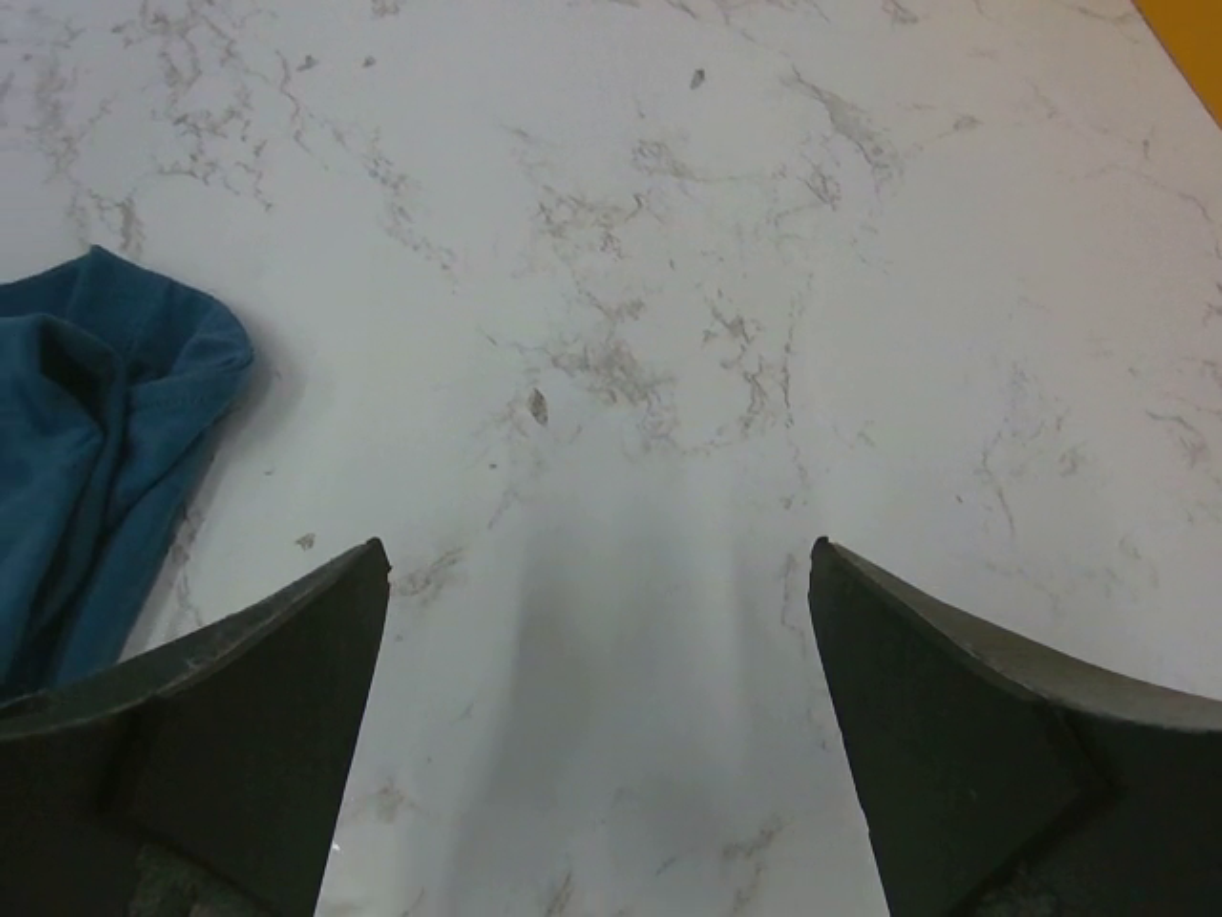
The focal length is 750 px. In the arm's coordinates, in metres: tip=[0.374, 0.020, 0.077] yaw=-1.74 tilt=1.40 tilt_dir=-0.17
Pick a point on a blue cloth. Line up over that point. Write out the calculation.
Blue cloth: pixel (107, 405)
Where the gripper would land: (598, 654)
Offset right in the image ≈ -0.136 m
Offset up in the image ≈ 0.061 m
Image right, in the arm's axes = (cos(yaw), sin(yaw)) = (cos(-1.74), sin(-1.74)) = (-0.168, -0.986)
Image up, in the arm's axes = (-sin(yaw), cos(yaw)) = (0.986, -0.168)
Move = offset right × image right + offset up × image up = -0.136 × (-0.168, -0.986) + 0.061 × (0.986, -0.168) = (0.083, 0.124) m
Goal = tip + move = (0.374, 0.020) + (0.083, 0.124) = (0.457, 0.144) m
Length of the move = √(0.083² + 0.124²) = 0.149 m
Already lined up (within 0.02 m)? 0.149 ≥ 0.02, so no
